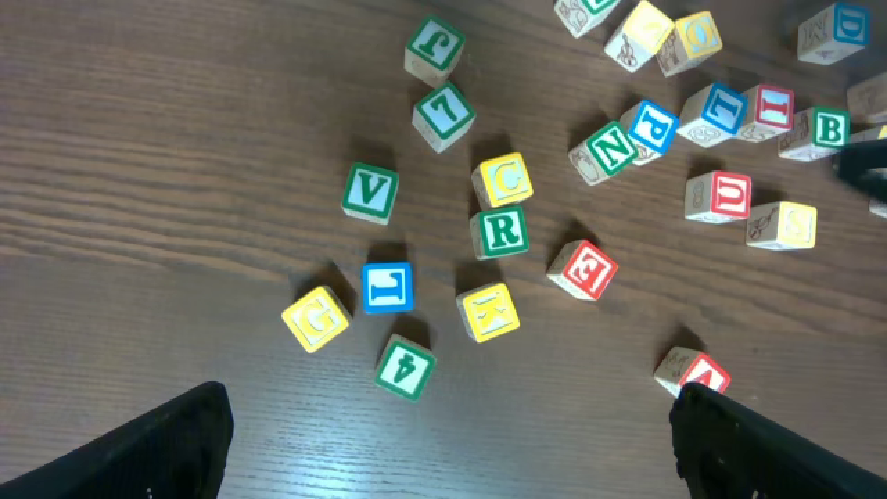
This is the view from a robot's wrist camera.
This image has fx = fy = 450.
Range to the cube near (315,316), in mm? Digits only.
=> 271
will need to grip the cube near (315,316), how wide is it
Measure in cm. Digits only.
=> 3.2
